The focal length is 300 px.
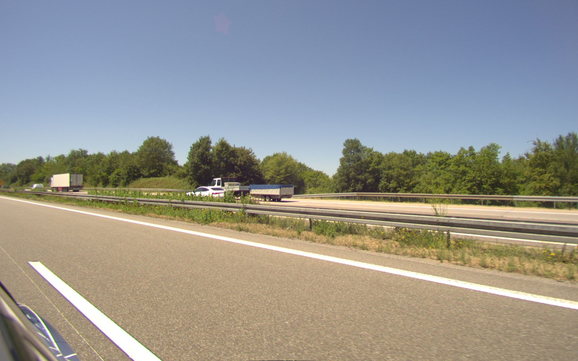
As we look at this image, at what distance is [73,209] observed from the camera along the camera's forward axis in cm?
1884

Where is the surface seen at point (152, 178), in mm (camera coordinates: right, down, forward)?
(-32304, -215, 73250)

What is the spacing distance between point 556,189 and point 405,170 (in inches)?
905

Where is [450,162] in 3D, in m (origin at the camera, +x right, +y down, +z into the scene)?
(33.82, -3.38, 61.30)

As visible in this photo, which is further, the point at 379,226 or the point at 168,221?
the point at 168,221

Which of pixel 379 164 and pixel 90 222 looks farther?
pixel 379 164

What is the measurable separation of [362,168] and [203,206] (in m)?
52.9

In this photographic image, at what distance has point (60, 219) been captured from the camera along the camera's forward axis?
523 inches

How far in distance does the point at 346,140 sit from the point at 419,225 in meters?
60.7

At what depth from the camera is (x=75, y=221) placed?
1241 centimetres

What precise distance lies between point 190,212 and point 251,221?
288 centimetres

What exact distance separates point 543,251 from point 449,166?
58218 millimetres

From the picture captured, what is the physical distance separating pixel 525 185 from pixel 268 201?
5850cm

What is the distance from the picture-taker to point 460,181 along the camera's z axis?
54.1m

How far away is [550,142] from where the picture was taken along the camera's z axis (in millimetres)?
49385

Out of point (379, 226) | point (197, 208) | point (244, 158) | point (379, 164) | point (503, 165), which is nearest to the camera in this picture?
point (379, 226)

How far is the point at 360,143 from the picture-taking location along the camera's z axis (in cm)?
6661

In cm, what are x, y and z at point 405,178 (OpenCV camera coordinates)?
(2353, -17, 5831)

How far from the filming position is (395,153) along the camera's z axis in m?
68.3

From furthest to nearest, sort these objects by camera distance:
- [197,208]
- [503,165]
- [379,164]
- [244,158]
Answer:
[244,158] → [379,164] → [503,165] → [197,208]

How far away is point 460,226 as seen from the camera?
21.4 feet

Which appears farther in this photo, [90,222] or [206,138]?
[206,138]

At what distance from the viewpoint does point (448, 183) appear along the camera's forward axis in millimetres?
55688
